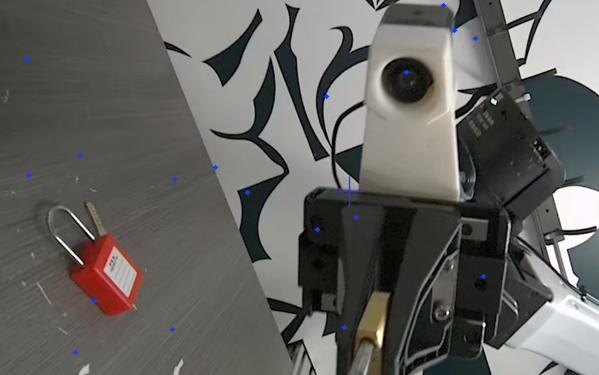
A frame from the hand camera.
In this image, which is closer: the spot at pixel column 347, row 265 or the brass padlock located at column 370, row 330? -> The closer one is the brass padlock located at column 370, row 330.
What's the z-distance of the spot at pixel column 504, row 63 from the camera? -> It's roughly 673 millimetres from the lens.
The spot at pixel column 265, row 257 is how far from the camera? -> 800 millimetres or so.
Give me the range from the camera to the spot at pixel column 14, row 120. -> 390 millimetres from the camera.
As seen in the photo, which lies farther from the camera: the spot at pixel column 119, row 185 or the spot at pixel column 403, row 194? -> The spot at pixel column 119, row 185, by depth.
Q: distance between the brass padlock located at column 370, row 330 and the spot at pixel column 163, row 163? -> Looks like 459 millimetres.
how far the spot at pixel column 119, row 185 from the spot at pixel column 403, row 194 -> ~333 millimetres
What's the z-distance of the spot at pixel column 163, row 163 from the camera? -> 579 millimetres or so.
